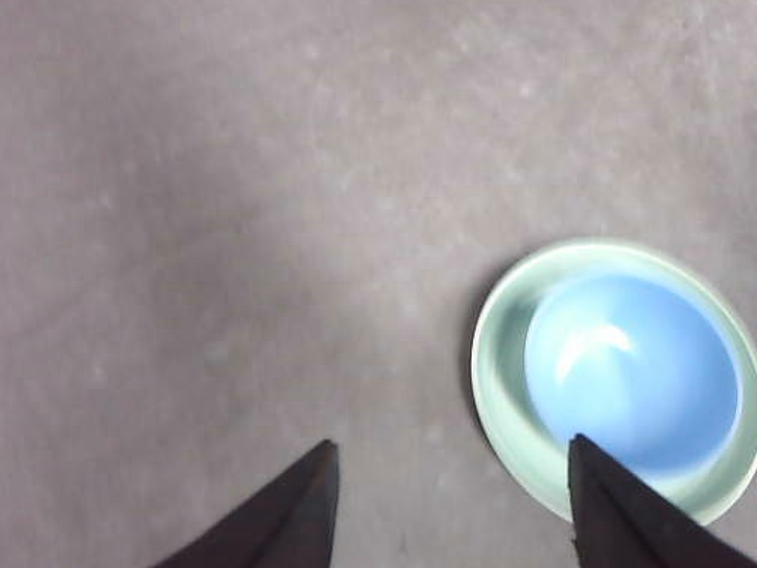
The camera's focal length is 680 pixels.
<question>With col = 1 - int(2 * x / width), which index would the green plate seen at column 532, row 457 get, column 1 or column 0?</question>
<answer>column 0</answer>
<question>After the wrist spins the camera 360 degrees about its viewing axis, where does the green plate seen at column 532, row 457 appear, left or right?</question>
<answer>right</answer>
